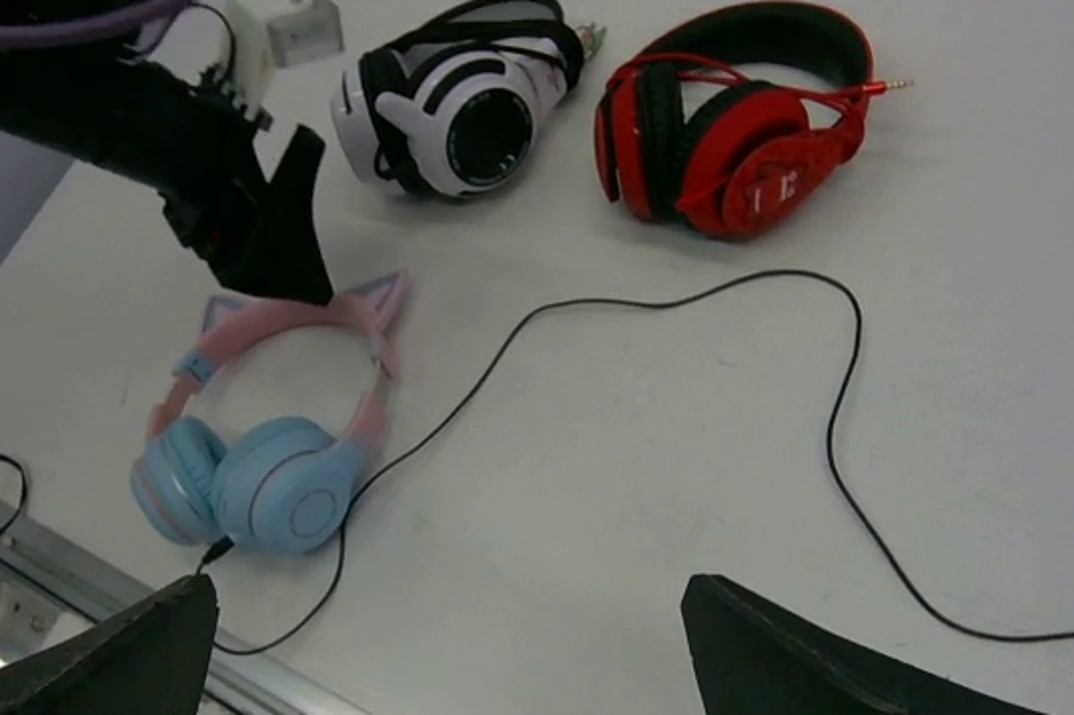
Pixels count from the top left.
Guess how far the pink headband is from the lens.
approximately 54.5cm
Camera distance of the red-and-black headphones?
approximately 43.7cm
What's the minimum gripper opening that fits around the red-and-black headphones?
approximately 18.0cm
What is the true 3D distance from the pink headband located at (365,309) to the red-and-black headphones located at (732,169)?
approximately 24.9cm
